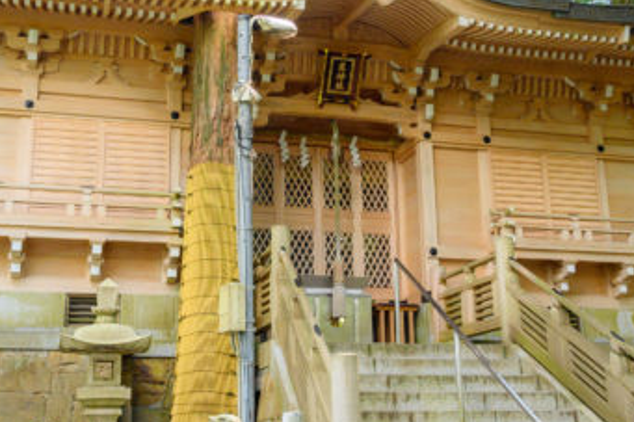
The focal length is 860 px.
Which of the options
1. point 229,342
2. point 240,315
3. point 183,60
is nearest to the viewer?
point 240,315

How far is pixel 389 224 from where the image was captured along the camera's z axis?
1299 centimetres

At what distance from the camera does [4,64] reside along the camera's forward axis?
36.9 feet

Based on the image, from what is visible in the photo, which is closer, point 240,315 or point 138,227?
point 240,315

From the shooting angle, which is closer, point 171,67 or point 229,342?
point 229,342

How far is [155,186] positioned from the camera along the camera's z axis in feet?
37.7

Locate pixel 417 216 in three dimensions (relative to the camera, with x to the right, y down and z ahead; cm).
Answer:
(146, 7, 1257)

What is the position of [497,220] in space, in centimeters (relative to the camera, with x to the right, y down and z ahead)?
(259, 12, 1245)

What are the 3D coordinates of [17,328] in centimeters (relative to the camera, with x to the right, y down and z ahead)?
(-351, 137, 1012)

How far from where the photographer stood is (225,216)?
10.2 m

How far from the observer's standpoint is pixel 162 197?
1138 centimetres

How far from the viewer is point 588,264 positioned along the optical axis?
42.0 ft

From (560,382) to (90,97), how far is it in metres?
6.93

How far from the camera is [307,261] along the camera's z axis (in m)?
12.5

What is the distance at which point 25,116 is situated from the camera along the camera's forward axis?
11.2m

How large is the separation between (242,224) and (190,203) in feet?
9.00

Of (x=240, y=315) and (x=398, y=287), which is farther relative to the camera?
(x=398, y=287)

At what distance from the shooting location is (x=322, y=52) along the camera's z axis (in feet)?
40.0

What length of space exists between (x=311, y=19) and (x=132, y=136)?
305 centimetres

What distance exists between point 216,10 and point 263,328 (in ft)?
12.9

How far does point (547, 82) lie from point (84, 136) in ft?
22.9

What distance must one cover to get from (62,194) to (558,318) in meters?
6.29

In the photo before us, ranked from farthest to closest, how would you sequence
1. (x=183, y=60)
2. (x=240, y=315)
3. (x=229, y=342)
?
(x=183, y=60) > (x=229, y=342) > (x=240, y=315)
